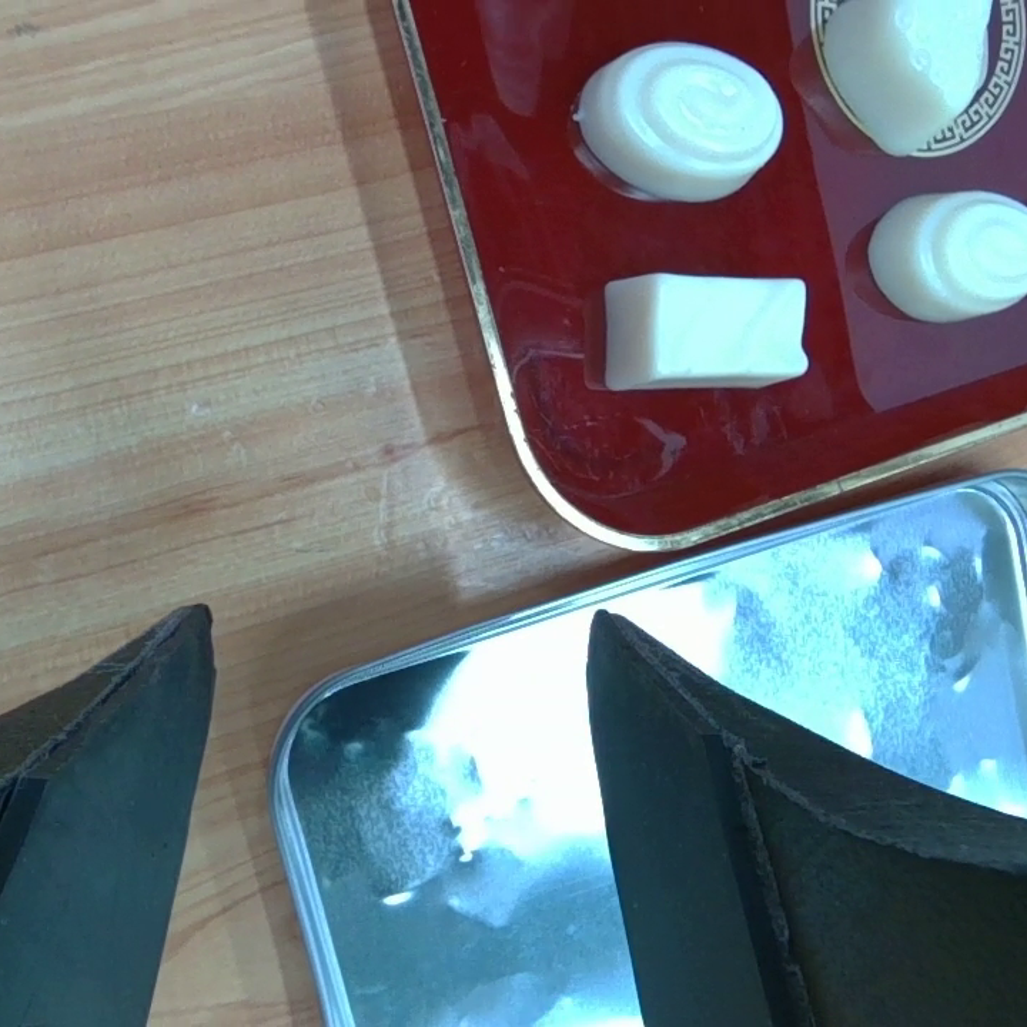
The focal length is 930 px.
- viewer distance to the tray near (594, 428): 18 cm
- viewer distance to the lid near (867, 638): 20 cm
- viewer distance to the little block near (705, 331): 17 cm
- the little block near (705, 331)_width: 2 cm
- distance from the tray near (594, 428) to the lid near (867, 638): 8 cm
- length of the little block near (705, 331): 4 cm
